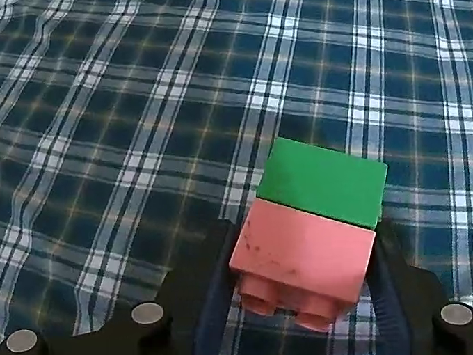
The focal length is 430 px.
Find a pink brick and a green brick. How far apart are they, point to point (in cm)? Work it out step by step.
Pink brick: at (303, 262), depth ~ 9.6 cm
Green brick: at (330, 184), depth ~ 10.8 cm
Gap in the image plane ~ 1.8 cm
Depth gap = 10.8 - 9.6 = 1.2 cm
Total distance = sqrt(gap in the image plane**2 + depth gap**2) = sqrt(1.8**2 + 1.2**2) = 2.2 cm
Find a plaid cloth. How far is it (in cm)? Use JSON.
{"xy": [60, 74], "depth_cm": 16.5}
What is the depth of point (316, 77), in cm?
17.1
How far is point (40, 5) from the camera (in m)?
0.19
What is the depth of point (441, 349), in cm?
6.9
